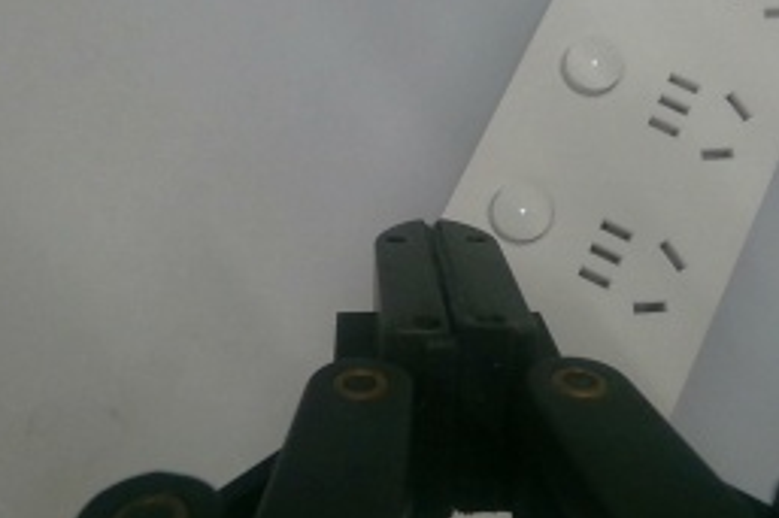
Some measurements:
Q1. how wide the round white button seen at (522, 210) is in mm? No need to be exact. Answer in a sentence.
A1. That'd be about 15 millimeters.

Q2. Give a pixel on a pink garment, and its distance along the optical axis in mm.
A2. I can't tell, because I don't see any pink garment.

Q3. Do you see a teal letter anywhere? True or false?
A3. false

